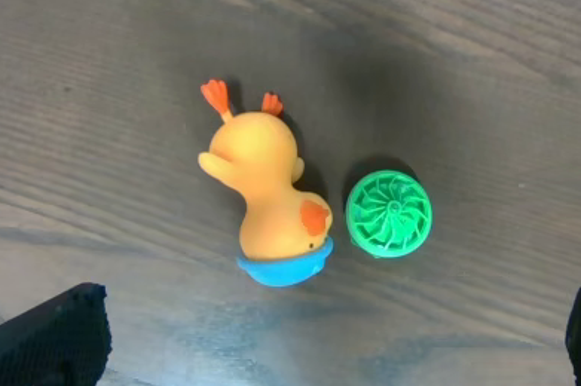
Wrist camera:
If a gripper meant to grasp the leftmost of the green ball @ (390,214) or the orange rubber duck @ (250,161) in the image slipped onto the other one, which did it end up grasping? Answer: the green ball
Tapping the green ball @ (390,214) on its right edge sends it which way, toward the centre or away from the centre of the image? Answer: toward the centre
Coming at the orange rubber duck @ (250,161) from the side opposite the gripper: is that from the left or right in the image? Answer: left
